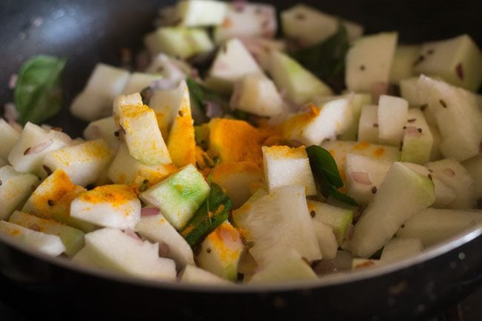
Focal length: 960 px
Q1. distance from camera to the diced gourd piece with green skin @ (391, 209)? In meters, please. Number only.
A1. 0.353

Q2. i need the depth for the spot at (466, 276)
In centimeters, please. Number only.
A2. 32.9

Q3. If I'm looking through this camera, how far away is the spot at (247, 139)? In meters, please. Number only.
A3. 0.393

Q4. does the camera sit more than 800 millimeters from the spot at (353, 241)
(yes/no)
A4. No.

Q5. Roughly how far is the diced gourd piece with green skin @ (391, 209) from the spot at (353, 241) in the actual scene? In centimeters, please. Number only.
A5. 1.9

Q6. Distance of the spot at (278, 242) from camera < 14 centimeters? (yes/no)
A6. No.

